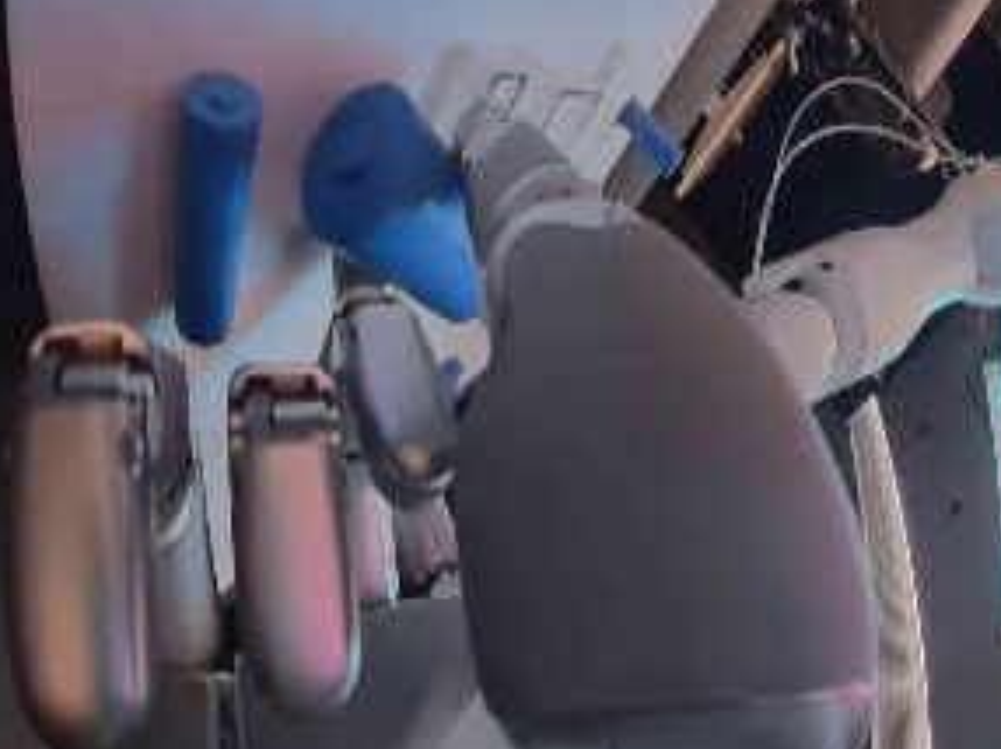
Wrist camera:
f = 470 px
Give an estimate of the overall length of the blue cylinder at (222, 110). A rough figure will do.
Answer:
2 inches
